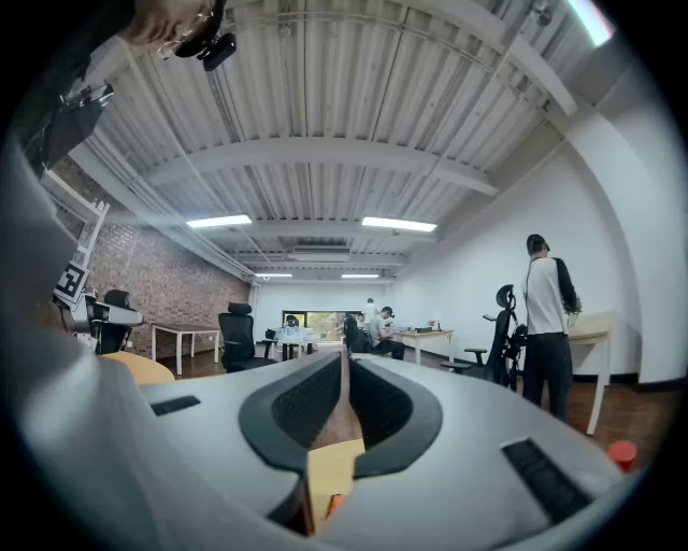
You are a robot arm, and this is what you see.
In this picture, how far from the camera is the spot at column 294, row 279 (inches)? 194.9 in
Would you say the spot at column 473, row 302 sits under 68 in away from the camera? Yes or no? No
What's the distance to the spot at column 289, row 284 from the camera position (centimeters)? 505.2 cm
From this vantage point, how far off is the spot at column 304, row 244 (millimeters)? 3909 mm
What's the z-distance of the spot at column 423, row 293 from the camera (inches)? 149.2 in
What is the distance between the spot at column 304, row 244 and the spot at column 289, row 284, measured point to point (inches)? 69.5 in
